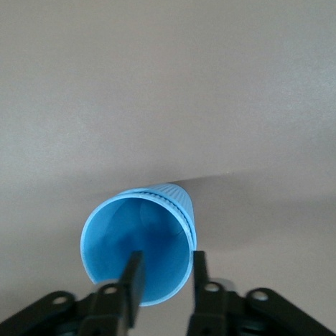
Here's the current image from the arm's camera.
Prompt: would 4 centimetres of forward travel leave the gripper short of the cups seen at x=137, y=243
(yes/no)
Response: Yes.

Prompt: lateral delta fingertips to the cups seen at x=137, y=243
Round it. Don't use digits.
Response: Left: three centimetres.

